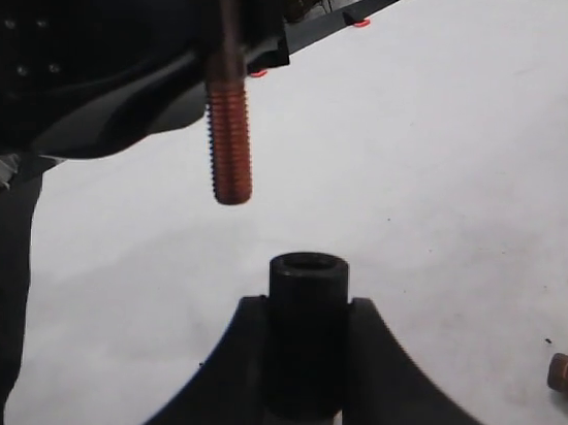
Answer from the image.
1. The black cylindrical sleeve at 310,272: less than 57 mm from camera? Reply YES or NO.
NO
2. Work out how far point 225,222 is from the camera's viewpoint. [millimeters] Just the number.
413
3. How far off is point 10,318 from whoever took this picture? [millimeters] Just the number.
417
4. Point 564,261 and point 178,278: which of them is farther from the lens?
point 178,278
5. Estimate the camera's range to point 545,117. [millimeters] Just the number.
382
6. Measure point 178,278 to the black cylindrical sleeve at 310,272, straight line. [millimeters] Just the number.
282
